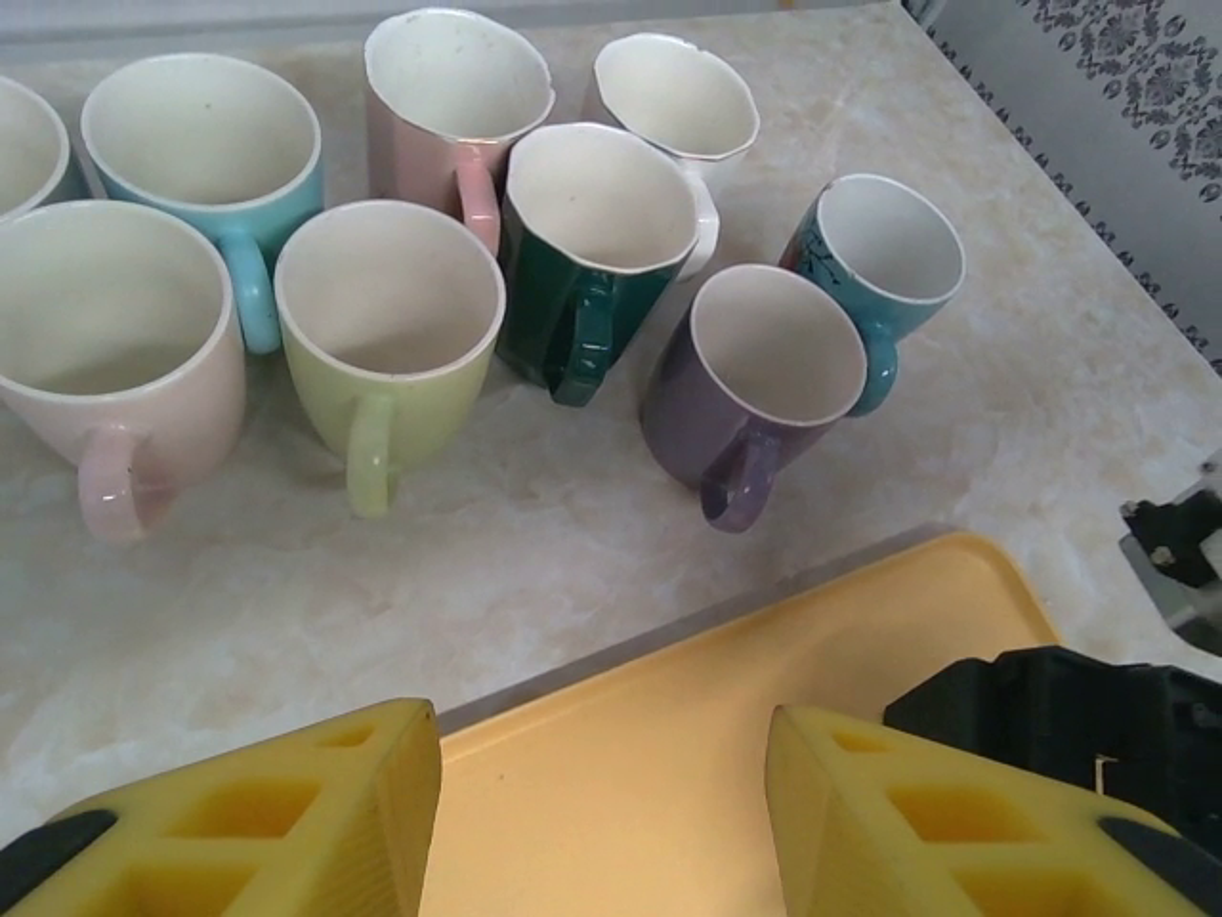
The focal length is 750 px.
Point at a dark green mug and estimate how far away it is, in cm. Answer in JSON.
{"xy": [604, 224], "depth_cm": 34.8}
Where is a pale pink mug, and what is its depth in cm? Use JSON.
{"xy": [121, 342], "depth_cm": 29.5}
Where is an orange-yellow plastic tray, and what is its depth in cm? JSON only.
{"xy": [608, 797], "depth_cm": 30.9}
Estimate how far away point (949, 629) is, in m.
0.39
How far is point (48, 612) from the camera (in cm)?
28.9
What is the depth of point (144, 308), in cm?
28.5
